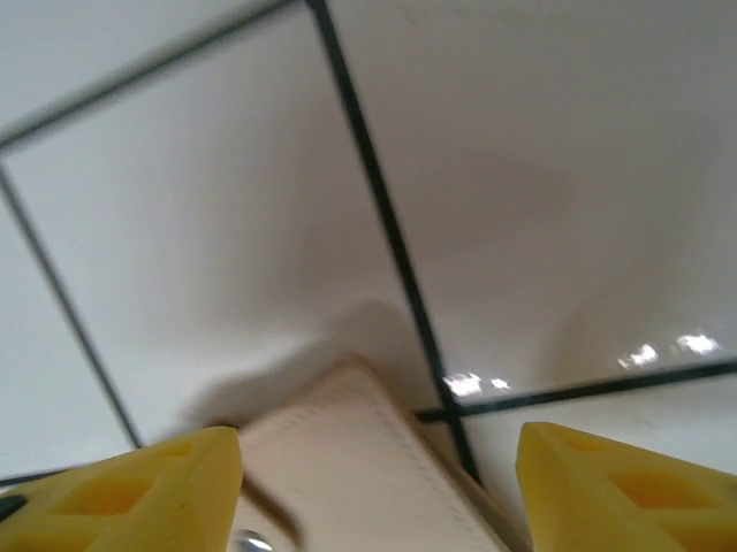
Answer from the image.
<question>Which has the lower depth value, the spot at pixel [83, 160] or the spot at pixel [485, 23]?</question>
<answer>The spot at pixel [485, 23].</answer>
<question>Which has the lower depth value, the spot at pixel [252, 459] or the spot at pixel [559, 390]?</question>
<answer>The spot at pixel [559, 390].</answer>
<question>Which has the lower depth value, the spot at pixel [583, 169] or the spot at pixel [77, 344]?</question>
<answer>The spot at pixel [583, 169].</answer>
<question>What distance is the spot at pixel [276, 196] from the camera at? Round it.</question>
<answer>11 cm.</answer>
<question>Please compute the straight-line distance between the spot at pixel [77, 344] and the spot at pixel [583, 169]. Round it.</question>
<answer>14 cm.</answer>
